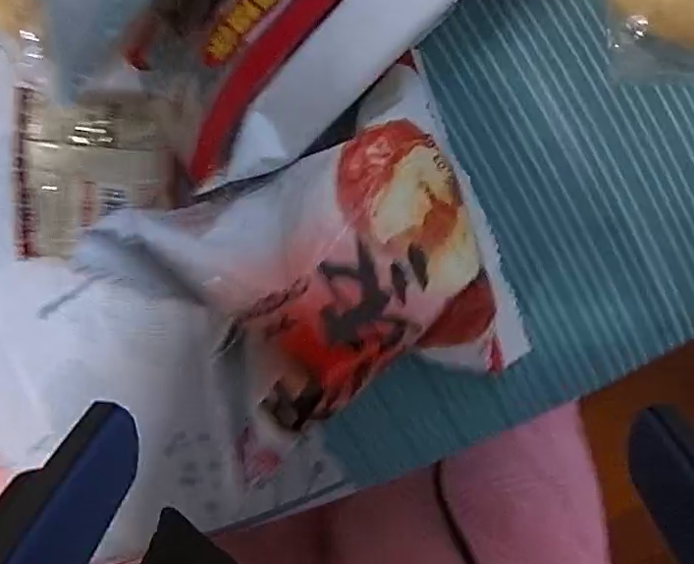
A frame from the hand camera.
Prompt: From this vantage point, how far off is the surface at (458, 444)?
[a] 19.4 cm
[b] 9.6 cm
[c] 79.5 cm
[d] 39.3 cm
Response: a

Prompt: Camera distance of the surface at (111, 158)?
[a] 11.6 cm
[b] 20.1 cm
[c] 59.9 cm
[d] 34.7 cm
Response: b

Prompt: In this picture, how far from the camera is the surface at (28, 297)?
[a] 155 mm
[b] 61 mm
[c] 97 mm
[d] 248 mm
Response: d

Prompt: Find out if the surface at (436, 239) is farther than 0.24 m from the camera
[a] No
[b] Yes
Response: a

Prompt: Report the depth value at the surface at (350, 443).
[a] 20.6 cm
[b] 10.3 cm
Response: a

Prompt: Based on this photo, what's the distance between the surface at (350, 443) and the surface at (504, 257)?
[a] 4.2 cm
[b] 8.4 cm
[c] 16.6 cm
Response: b

